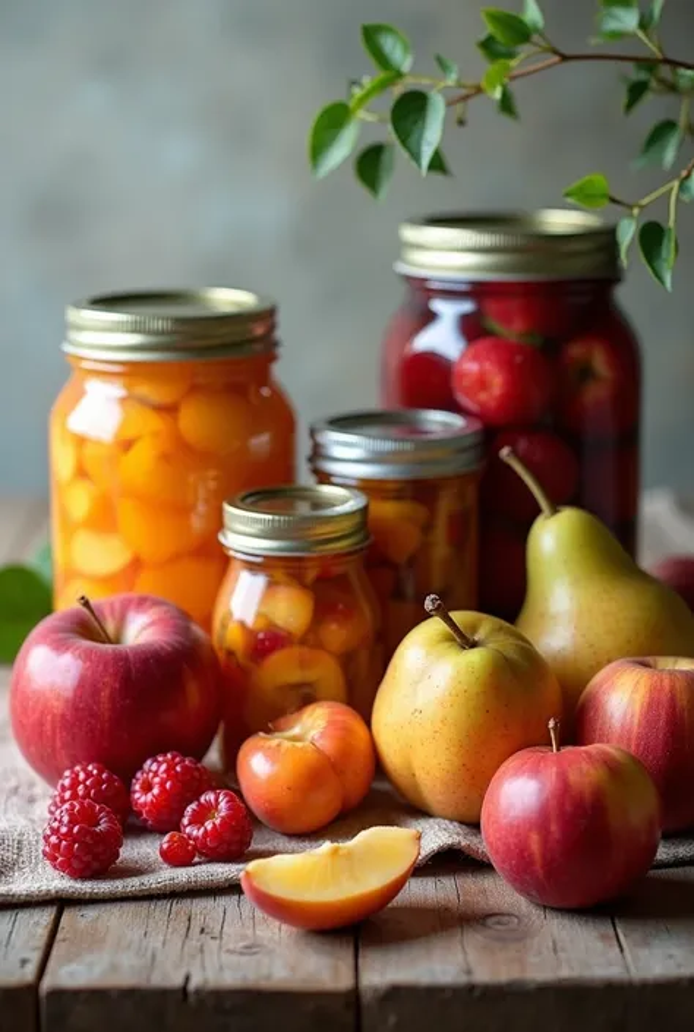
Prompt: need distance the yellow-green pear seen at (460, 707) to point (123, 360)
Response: 21.4 cm.

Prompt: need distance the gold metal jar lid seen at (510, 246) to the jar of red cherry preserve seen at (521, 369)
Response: 5.2 cm.

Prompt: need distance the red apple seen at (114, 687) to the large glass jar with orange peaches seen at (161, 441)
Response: 12.4 cm.

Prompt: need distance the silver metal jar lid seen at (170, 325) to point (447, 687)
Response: 20.0 cm.

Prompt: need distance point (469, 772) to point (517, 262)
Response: 23.4 cm.

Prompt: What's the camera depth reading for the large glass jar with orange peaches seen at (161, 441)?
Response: 101.0 cm.

